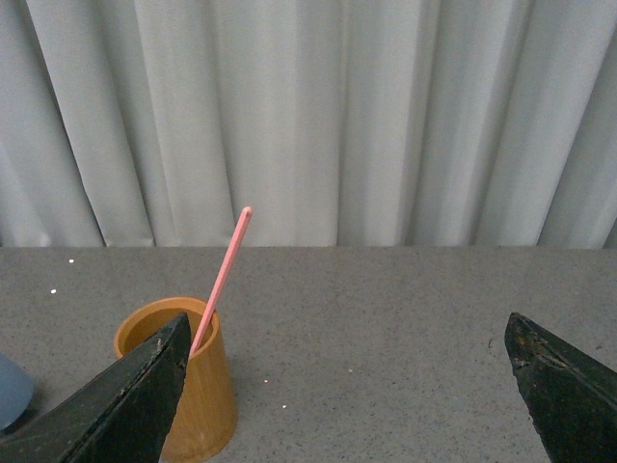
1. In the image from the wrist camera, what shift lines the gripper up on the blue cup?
Left 0.274 m, down 0.227 m
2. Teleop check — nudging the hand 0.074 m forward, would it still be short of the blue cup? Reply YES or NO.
YES
